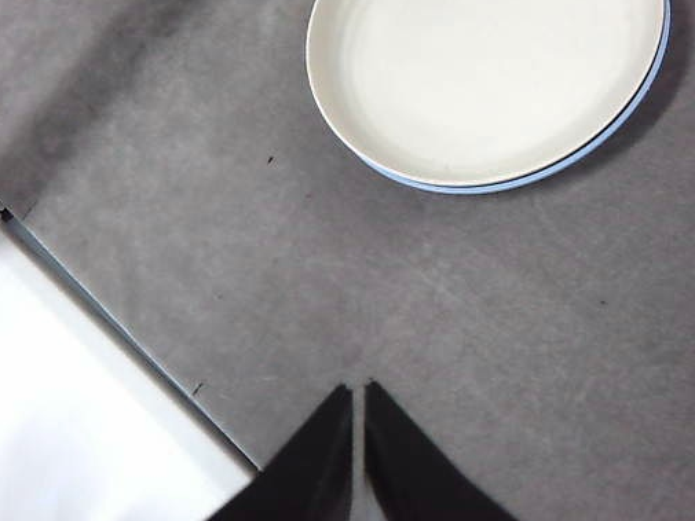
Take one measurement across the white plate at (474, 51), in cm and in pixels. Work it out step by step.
Real span ≈ 20.1 cm
Edge pixels: (307, 57), (654, 57)
Apparent span = 654 − 307 = 347 px
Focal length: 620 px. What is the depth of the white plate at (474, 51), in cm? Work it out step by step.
Distance = focal length × real span ÷ apparent span = 620 × 20.1 ÷ 347 = 35.9 cm
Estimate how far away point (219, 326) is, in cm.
39.6
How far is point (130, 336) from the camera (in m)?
0.418
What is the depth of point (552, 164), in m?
0.327
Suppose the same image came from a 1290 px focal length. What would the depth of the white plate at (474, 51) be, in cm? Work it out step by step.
Distance = focal length × real span ÷ apparent span = 1290 × 20.1 ÷ 347 = 74.7 cm
